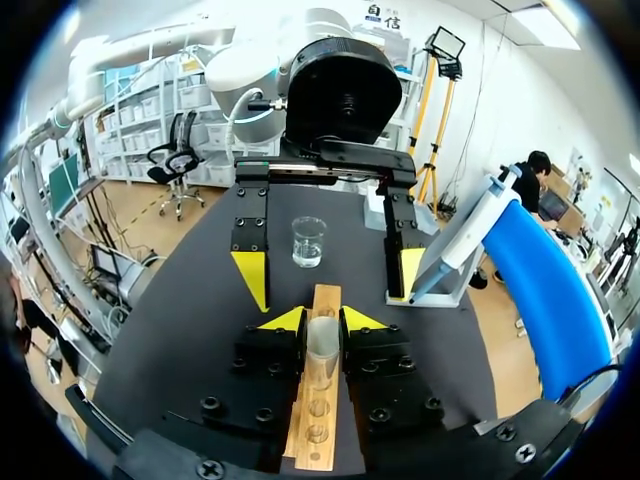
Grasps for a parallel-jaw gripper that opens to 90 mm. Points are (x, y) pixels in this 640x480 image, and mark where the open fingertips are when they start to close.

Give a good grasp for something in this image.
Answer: [[286, 238], [329, 241]]

